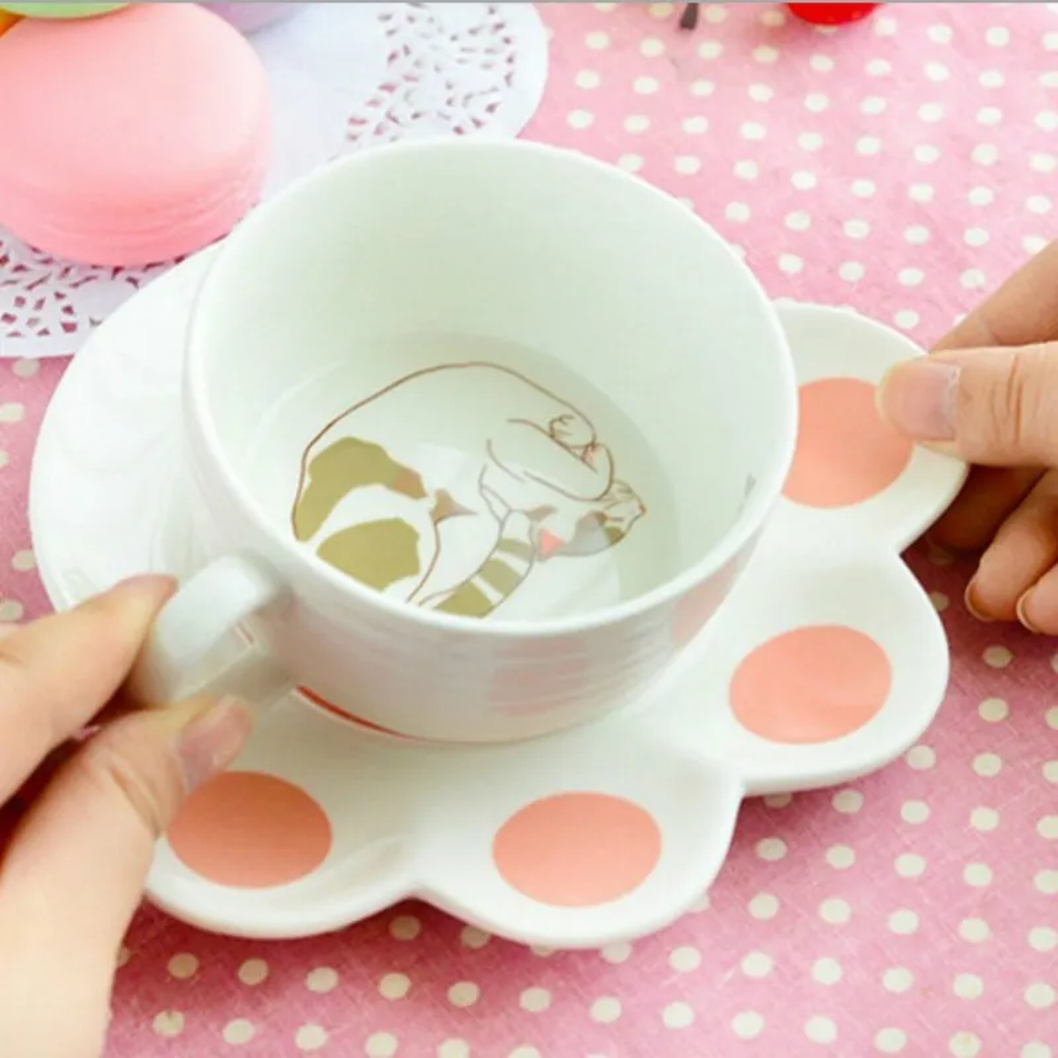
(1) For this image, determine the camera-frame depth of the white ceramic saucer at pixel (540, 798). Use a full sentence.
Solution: Along the camera's viewing axis, the white ceramic saucer at pixel (540, 798) is 38.0 cm out.
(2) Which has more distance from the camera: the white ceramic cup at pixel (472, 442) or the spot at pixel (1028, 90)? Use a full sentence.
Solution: Of the spot at pixel (1028, 90) and the white ceramic cup at pixel (472, 442), the camera is farther from the spot at pixel (1028, 90).
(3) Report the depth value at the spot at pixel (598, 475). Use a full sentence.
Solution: The camera is separated from the spot at pixel (598, 475) by 42.1 cm.
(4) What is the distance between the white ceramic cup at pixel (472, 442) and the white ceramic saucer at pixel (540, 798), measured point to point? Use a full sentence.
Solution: A string stretched from the white ceramic cup at pixel (472, 442) to the white ceramic saucer at pixel (540, 798) would measure 7.0 cm.
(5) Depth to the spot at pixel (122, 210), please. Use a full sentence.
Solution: Looking through the camera, the spot at pixel (122, 210) is about 42.7 cm away.
